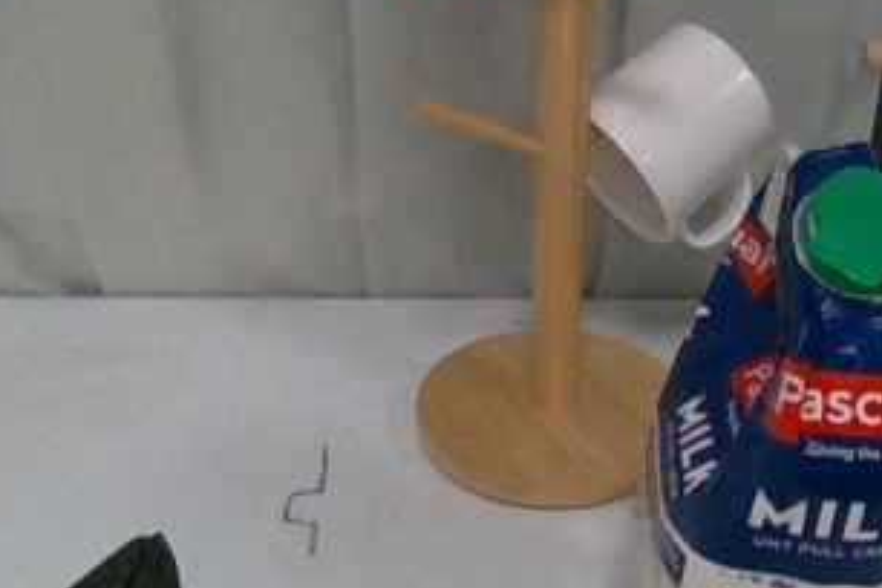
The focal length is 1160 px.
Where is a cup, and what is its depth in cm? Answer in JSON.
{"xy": [684, 113], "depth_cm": 46.3}
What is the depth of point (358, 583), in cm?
45.1
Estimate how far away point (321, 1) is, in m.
0.518
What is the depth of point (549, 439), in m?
0.508
